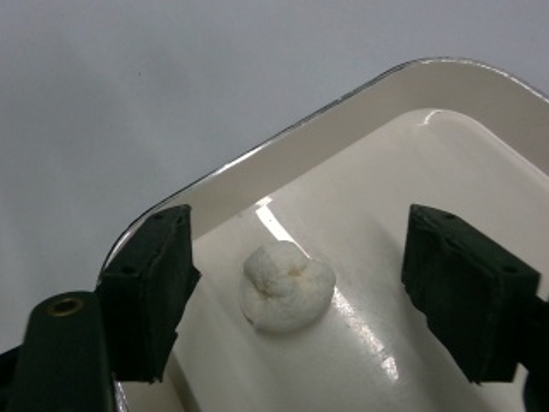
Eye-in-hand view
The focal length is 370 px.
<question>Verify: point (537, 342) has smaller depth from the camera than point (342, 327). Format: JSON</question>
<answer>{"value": true}</answer>
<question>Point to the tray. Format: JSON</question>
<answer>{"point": [452, 95]}</answer>
